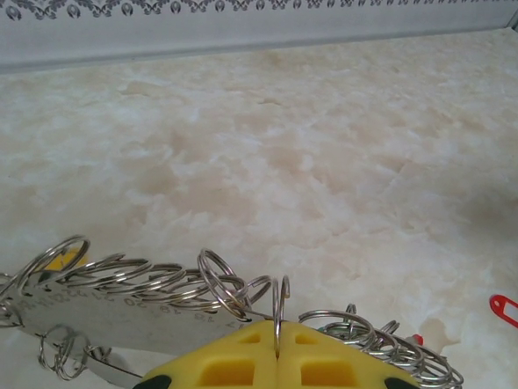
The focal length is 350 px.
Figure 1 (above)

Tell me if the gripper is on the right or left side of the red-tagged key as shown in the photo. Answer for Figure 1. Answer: Left.
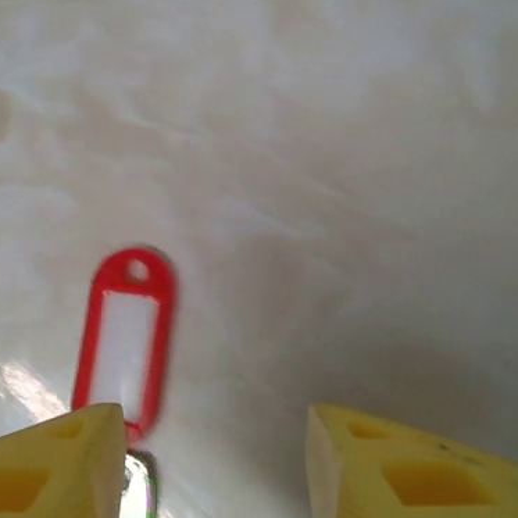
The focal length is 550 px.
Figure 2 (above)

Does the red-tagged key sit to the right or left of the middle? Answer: Left.
